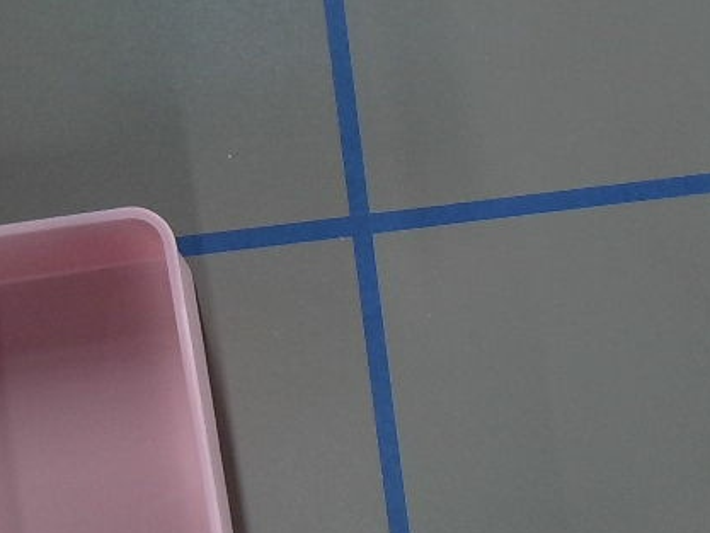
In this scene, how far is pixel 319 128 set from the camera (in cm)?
39.5

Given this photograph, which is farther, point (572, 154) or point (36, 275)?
point (572, 154)

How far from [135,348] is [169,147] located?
0.099 m

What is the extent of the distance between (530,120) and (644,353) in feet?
0.436

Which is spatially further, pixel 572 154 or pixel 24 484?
pixel 572 154

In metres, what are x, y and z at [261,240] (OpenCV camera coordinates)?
(-0.046, -0.013, 0.390)

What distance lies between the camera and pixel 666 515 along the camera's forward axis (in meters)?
0.395

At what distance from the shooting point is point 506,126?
0.401 m

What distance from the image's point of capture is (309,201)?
393mm

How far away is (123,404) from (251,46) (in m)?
0.186

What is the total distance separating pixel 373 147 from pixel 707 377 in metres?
0.208

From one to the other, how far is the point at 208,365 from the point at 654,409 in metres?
0.227

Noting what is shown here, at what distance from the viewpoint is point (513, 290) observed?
15.61 inches

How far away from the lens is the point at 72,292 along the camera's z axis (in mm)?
381

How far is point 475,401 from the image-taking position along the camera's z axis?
39.2 cm

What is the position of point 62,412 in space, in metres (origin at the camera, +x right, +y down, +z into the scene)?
(-0.140, 0.070, 0.378)

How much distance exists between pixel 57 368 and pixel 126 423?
0.042 metres

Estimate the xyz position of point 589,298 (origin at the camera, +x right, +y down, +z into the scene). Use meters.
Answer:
(0.120, 0.017, 0.399)

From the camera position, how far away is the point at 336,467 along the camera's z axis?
38.6cm

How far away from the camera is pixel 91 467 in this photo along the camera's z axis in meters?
0.377
